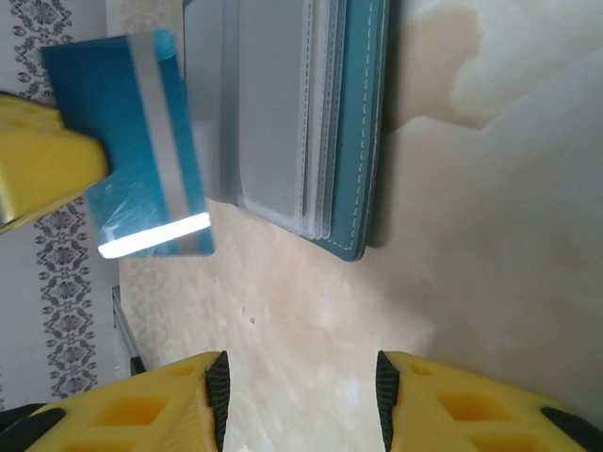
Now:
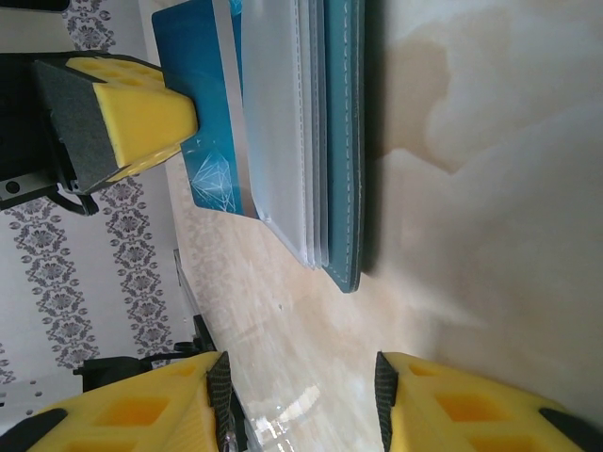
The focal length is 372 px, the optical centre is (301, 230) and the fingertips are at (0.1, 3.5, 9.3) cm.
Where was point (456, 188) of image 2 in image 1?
[484, 143]
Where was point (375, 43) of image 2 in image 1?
[393, 21]
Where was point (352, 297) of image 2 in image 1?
[350, 286]
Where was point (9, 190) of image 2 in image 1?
out of view
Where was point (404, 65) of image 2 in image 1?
[426, 36]
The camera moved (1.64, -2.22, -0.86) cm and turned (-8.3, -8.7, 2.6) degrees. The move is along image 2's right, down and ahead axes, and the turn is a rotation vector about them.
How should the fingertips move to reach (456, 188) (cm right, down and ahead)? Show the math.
Same point in image 1: (484, 143)
Lens distortion: small
Without the rotation = (484, 143) rotated by (8.3, 8.7, -2.6) degrees = (566, 61)
Disparity in y = 61 - 188 = -127 px
Pixels from centre = 61 - 230 = -169 px
Depth = (focal length · move down - pixels from centre · move ahead) / disparity = (372 · (-2.22) - (-169) · (-0.86)) / (-127) = (-825.84 - 145.34) / (-127) = -971.18 / (-127) = 7.6 cm
Right of the camera = (x - centre x) · depth / focal length = (456 - 301) · 7.6 / 372 = 3.2 cm
Down from the camera = (y - centre y) · depth / focal length = (188 - 230) · 7.6 / 372 = -0.9 cm
Offset = (right, down, depth) - fingertips = (3.2, -0.9, 7.6) - (0.1, 3.5, 9.3) = (3.1, -4.4, -1.7) cm
Would closing now pinch that exact spot? no
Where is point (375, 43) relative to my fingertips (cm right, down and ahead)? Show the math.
Same point in image 1: (393, 21)
Lens distortion: small
Without the rotation = (393, 21) rotated by (8.3, 8.7, -2.6) degrees = (457, -77)
Disparity in y = -77 - 43 = -120 px
Pixels from centre = -77 - 230 = -307 px
Depth = (focal length · move down - pixels from centre · move ahead) / disparity = (372 · (-2.22) - (-307) · (-0.86)) / (-120) = (-825.84 - 264.02) / (-120) = -1089.86 / (-120) = 9.1 cm
Right of the camera = (x - centre x) · depth / focal length = (375 - 301) · 9.1 / 372 = 1.8 cm
Down from the camera = (y - centre y) · depth / focal length = (43 - 230) · 9.1 / 372 = -4.6 cm
Offset = (right, down, depth) - fingertips = (1.8, -4.6, 9.1) - (0.1, 3.5, 9.3) = (1.7, -8.1, -0.2) cm
Would closing now pinch that exact spot? no
